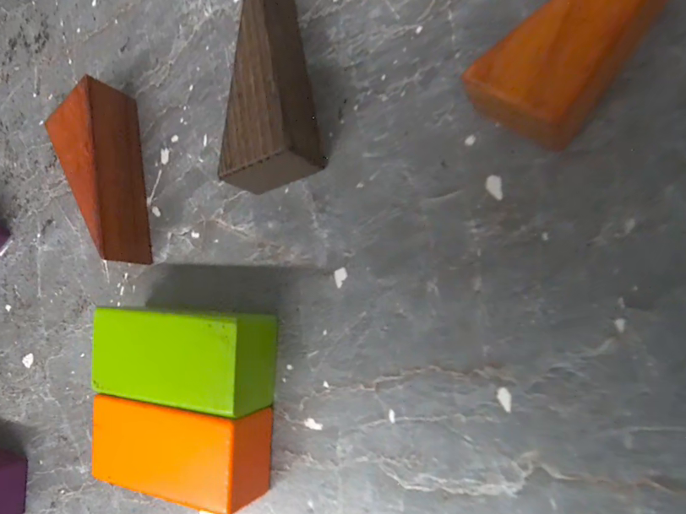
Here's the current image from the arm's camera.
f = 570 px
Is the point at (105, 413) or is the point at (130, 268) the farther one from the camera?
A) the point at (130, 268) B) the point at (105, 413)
A
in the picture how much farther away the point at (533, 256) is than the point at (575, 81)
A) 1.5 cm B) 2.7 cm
B
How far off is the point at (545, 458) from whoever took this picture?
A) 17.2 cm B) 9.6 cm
A
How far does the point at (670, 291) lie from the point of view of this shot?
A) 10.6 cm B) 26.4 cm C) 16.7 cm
C
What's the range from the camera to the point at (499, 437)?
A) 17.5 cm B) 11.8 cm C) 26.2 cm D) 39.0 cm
A
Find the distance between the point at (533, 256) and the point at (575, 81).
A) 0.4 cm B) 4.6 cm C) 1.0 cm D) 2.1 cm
B
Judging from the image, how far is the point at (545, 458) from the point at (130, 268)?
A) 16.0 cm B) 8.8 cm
A
